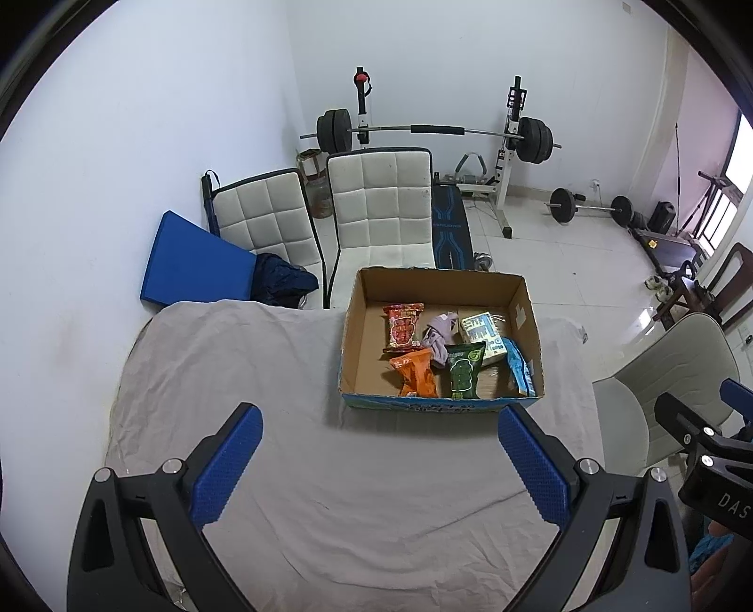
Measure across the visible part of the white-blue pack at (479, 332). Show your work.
True size ≈ 9.6 cm
Endpoints: (473, 315), (492, 363)
Size in pixels = sqrt((492 - 473)^2 + (363 - 315)^2) = 52 px
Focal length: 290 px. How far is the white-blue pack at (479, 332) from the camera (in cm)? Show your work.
Distance from the camera = focal length * true size / size in pixels = 290 * 9.6 / 52 = 53.5 cm
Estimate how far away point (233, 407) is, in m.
0.510
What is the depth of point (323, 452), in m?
0.460
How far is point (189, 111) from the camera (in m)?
0.645
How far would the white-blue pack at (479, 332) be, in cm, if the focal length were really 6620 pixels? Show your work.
Distance from the camera = focal length * true size / size in pixels = 6620 * 9.6 / 52 = 1222.2 cm
